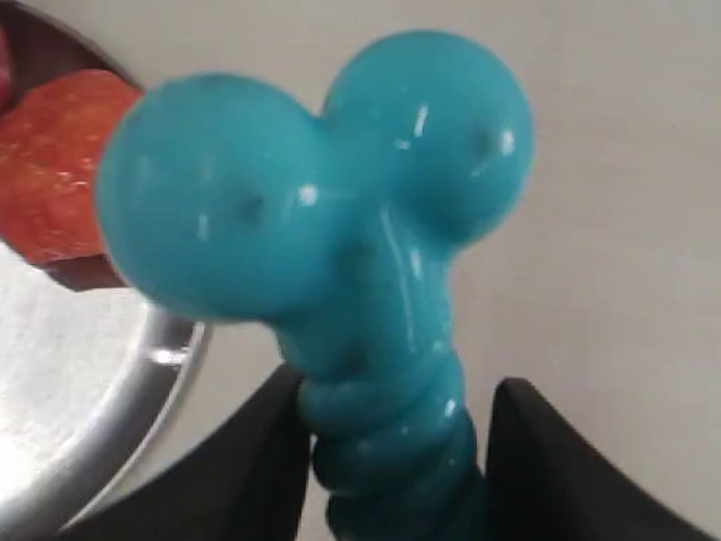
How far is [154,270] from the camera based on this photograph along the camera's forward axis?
82 millimetres

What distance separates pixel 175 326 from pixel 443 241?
0.252m

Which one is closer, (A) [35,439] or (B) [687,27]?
(A) [35,439]

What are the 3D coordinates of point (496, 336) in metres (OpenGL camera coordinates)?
(0.071, -0.034, -0.368)

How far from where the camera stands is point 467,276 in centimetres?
37.1

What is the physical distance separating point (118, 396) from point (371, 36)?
224mm

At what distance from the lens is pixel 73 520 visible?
304 mm

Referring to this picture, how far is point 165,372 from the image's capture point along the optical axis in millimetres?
323

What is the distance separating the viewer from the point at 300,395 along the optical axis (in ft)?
0.345

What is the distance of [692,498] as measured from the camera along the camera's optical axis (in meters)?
0.378

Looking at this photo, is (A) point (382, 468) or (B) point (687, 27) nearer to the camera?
(A) point (382, 468)

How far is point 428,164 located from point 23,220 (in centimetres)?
23.0

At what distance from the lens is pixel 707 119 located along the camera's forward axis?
0.426 metres

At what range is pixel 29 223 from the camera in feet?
0.896

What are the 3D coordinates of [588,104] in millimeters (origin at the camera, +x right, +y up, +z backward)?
(133, 97, -408)

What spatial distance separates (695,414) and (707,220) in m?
0.113

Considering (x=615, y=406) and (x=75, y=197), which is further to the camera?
(x=615, y=406)

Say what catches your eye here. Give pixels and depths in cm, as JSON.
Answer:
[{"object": "turquoise bone", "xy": [359, 263], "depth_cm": 9.0}]
